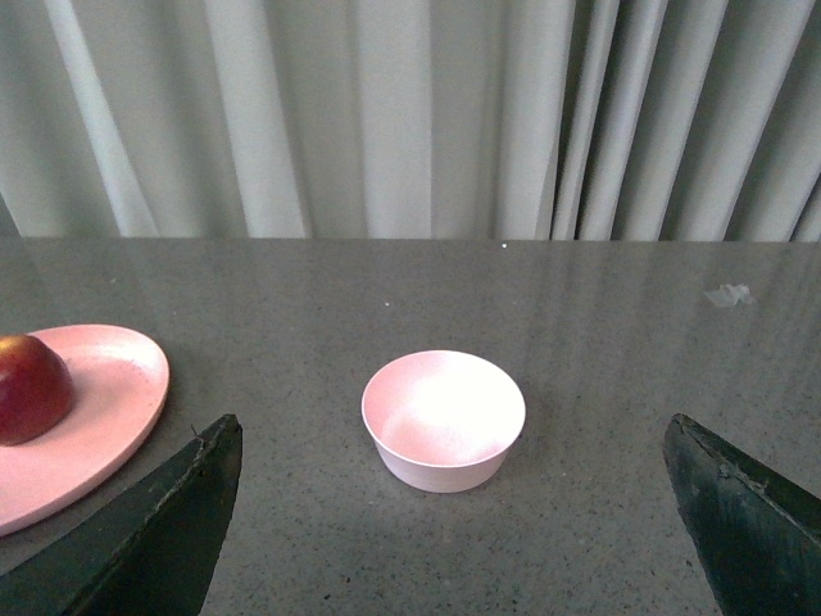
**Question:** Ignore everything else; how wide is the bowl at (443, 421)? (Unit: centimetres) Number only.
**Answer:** 11.9

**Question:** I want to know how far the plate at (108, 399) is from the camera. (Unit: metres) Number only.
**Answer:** 0.437

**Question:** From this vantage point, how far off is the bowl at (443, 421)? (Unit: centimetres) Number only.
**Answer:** 42.4

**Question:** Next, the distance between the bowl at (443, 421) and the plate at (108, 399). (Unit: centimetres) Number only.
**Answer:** 28.8

